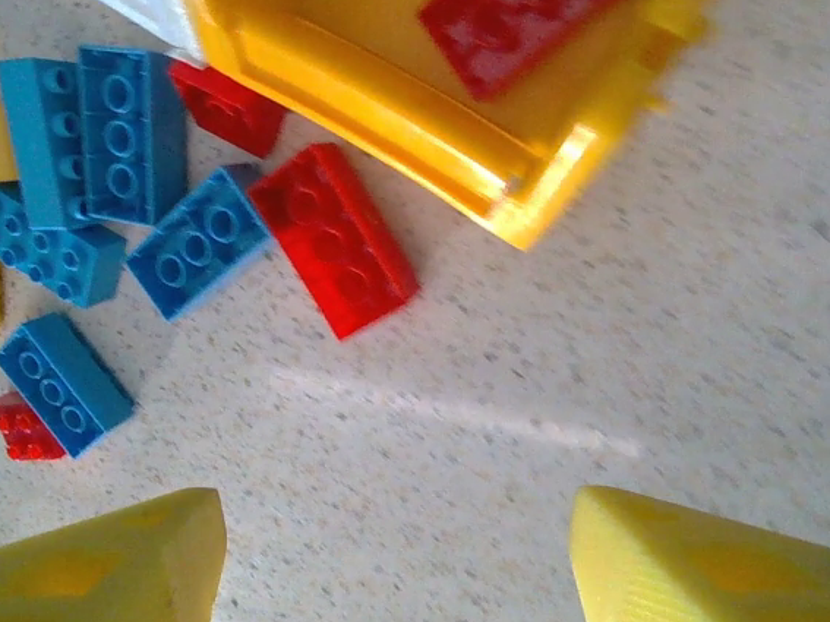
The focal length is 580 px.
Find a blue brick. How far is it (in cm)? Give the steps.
Location: (211, 234)
Opposite edges: (177, 205), (236, 273)
Size in pixels = √((236 − 177)² + (273 − 205)²) = 90 px
True size ≈ 3.4 cm
Depth = focal length × true size ÷ size in pixels = 580 × 3.4 ÷ 90 = 21.9 cm
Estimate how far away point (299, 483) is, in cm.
26.3
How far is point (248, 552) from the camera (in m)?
0.29
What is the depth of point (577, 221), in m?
0.19
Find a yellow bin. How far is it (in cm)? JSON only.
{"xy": [312, 25], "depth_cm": 17.7}
